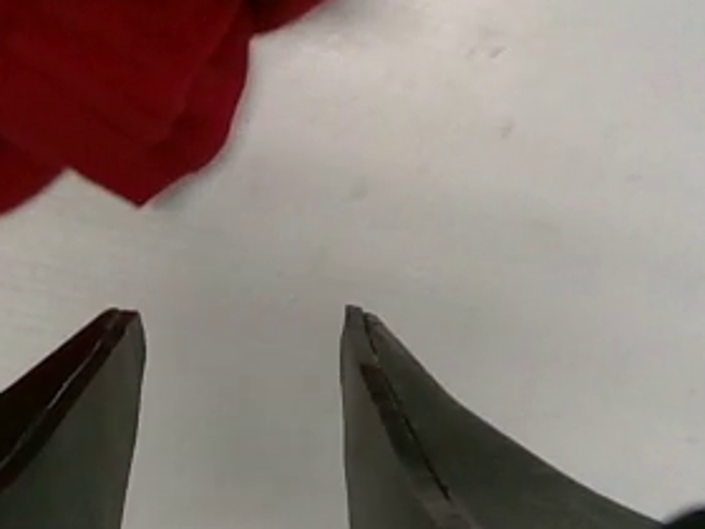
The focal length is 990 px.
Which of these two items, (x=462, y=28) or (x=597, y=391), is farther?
(x=597, y=391)

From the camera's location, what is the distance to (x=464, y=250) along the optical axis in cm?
30.1

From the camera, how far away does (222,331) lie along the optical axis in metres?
0.301

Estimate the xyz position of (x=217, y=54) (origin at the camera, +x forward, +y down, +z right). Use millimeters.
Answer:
(256, -55, -36)

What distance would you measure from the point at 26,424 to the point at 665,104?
0.243 m

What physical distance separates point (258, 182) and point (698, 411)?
15.6cm

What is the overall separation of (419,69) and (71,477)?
0.684ft

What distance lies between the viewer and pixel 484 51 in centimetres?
28.8

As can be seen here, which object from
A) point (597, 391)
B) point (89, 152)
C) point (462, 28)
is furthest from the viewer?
point (597, 391)

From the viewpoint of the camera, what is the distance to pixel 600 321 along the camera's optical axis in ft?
1.015

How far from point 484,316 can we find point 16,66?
6.25 inches

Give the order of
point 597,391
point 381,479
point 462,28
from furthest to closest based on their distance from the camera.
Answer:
point 597,391 → point 462,28 → point 381,479

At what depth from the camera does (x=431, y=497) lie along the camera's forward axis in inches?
3.21

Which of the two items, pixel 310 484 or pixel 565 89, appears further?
pixel 310 484

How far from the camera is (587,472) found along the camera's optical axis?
321 millimetres

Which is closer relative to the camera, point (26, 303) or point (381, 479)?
point (381, 479)

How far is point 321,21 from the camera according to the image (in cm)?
28.2

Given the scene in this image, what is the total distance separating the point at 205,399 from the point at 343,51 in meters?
0.114

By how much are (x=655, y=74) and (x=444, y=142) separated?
2.55 inches

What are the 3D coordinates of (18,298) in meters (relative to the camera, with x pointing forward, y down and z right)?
(0.295, 0.010, -0.102)

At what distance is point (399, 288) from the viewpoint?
0.992 ft

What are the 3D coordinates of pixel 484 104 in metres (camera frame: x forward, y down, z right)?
(0.291, -0.047, 0.038)

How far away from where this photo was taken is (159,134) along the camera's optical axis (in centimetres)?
24.3
